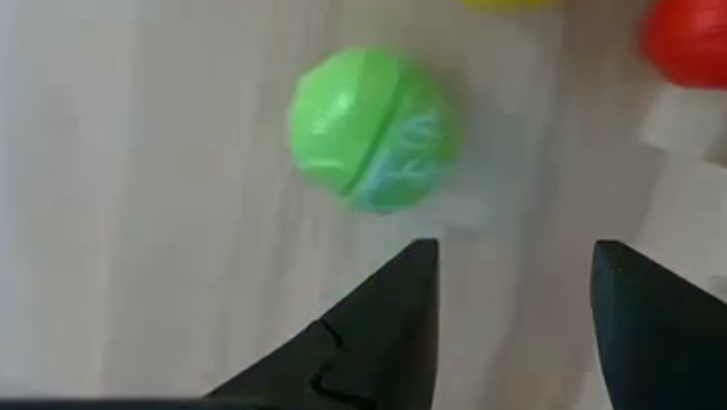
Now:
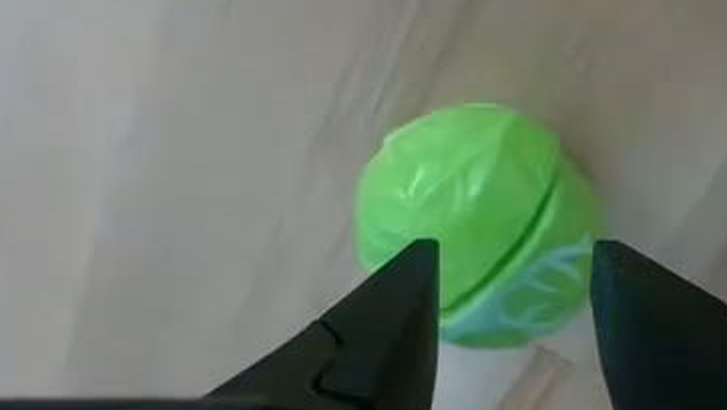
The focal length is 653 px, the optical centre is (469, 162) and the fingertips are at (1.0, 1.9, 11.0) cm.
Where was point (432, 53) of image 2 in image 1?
[322, 26]
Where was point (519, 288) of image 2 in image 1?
[396, 149]
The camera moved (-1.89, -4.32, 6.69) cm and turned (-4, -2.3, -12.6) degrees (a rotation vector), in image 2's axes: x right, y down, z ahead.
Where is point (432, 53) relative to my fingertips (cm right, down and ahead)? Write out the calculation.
In image 1: (322, 26)
Lens distortion: small
Without the rotation = (322, 26) rotated by (4, 2.3, 12.6) degrees = (385, -47)
Parallax in y = -47 - 53 = -100 px
Pixels from centre = -47 - 162 = -209 px
Depth = (focal length · move down - pixels from centre · move ahead) / parallax = (653 · (-4.32) - (-209) · 6.69) / (-100) = (-2820.96 - (-1398.21)) / (-100) = -1422.75 / (-100) = 14.2 cm
Right of the camera = (x - centre x) · depth / focal length = (432 - 469) · 14.2 / 653 = -0.8 cm
Down from the camera = (y - centre y) · depth / focal length = (53 - 162) · 14.2 / 653 = -2.4 cm
Offset = (right, down, depth) - fingertips = (-0.8, -2.4, 14.2) - (1.0, 1.9, 11.0) = (-1.8, -4.3, 3.2) cm
Is that point where the fingertips would close? no
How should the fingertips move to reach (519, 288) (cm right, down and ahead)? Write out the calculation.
In image 1: (396, 149)
Lens distortion: small
Without the rotation = (396, 149) rotated by (4, 2.3, 12.6) degrees = (432, 91)
Parallax in y = 91 - 288 = -197 px
Pixels from centre = 91 - 162 = -71 px
Depth = (focal length · move down - pixels from centre · move ahead) / parallax = (653 · (-4.32) - (-71) · 6.69) / (-197) = (-2820.96 - (-474.99)) / (-197) = -2345.97 / (-197) = 11.9 cm
Right of the camera = (x - centre x) · depth / focal length = (519 - 469) · 11.9 / 653 = 0.9 cm
Down from the camera = (y - centre y) · depth / focal length = (288 - 162) · 11.9 / 653 = 2.3 cm
Offset = (right, down, depth) - fingertips = (0.9, 2.3, 11.9) - (1.0, 1.9, 11.0) = (-0.1, 0.4, 0.9) cm
Is that point where the fingertips would close? maybe
